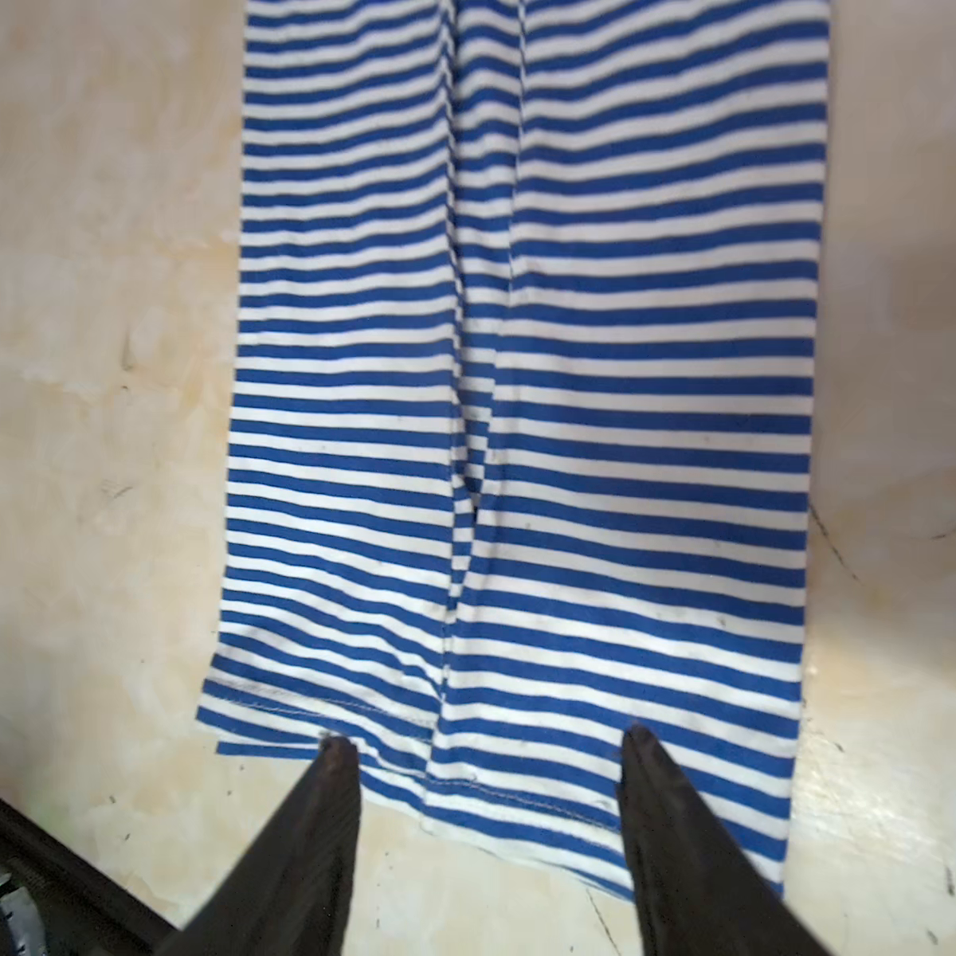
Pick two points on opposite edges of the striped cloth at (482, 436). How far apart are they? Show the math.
True span ≈ 21.4 cm
Endpoints: (231, 425), (808, 451)
Apparent span = √((808 − 231)² + (451 − 425)²) = 578 px
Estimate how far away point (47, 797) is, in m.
0.293
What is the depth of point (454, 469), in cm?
18.7
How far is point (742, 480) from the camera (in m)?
0.152
